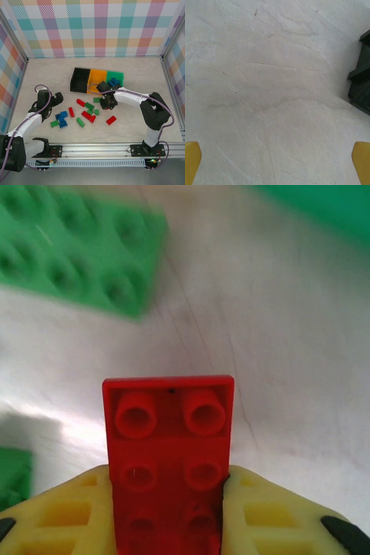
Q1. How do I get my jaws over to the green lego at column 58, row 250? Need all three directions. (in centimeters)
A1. left 3.2 cm; up 6.5 cm; forward 2.5 cm

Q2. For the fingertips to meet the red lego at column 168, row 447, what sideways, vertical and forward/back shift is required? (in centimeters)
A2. right 0.0 cm; up 2.1 cm; back 0.7 cm

